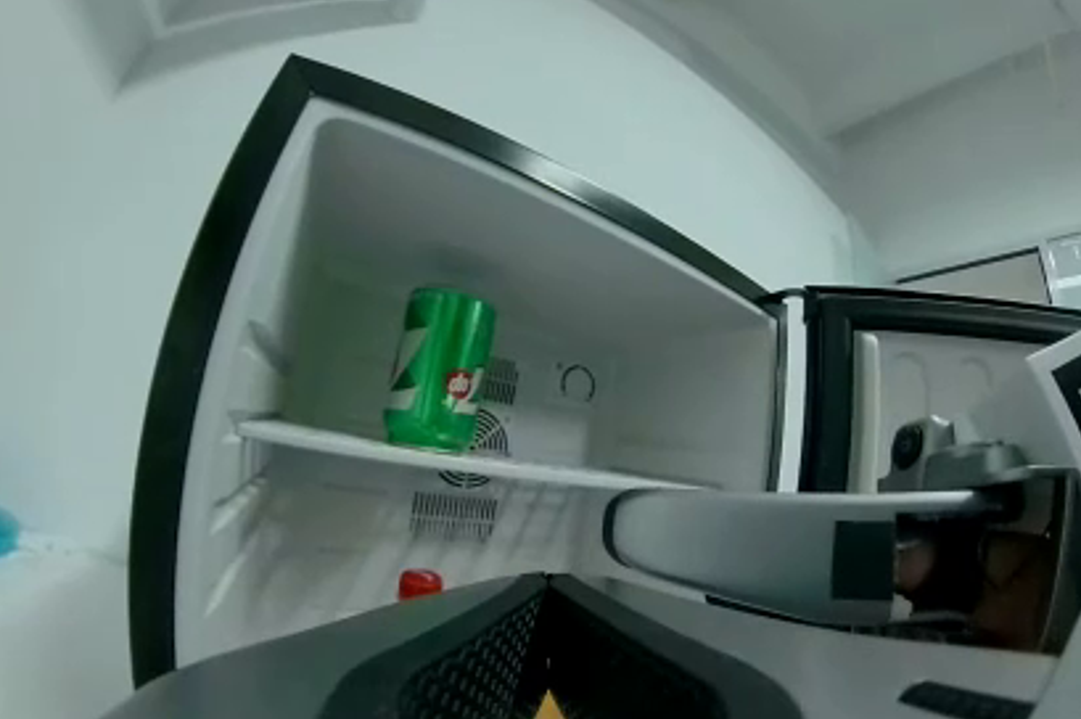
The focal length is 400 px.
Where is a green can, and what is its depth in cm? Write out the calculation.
Location: (440, 366)
Edges: (397, 360), (482, 379)
Size in the image = sqrt((482 - 397)^2 + (379 - 360)^2) = 87 px
Real size: about 5.8 cm
Depth = focal length * real size / size in the image = 400 * 5.8 / 87 = 26.7 cm
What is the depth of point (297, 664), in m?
0.057
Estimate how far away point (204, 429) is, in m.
0.130
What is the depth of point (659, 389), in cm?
41.7
